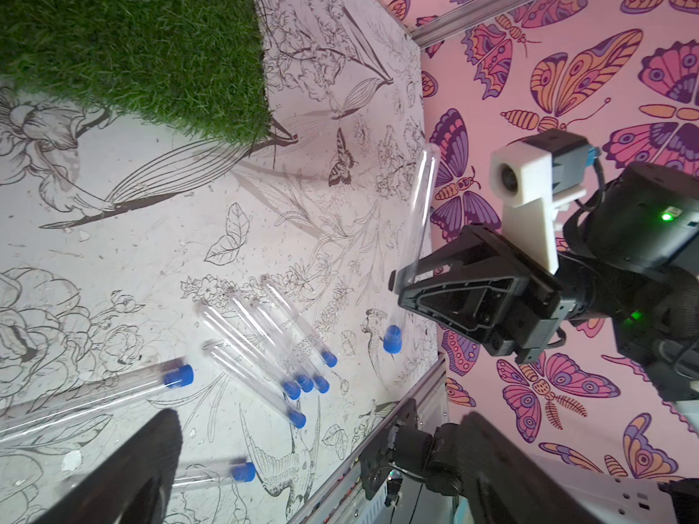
1. Tell which is farther away: the surface at [29, 262] or the surface at [540, 442]. Reply in plain English.
The surface at [540, 442], I'd say.
2. Can you tell if the surface at [100, 343] is closer to the camera than the surface at [294, 39]? Reply YES or NO.
YES
3. Measure the surface at [170, 47] to the surface at [93, 393], straight line. Reply in plain English.
It comes to 244 mm.
4. Distance of the surface at [100, 343] relative to the surface at [294, 39]? Reply in plain English.
Looks like 376 mm.
5. Depth estimate for the surface at [170, 47], please. Reply in plain English.
Depth: 219 mm.
6. what depth is the surface at [40, 437] at
Reply in plain English.
Close to 184 mm.
7. What's the camera depth reading for the surface at [93, 393]? Reply in plain English.
It's 207 mm away.
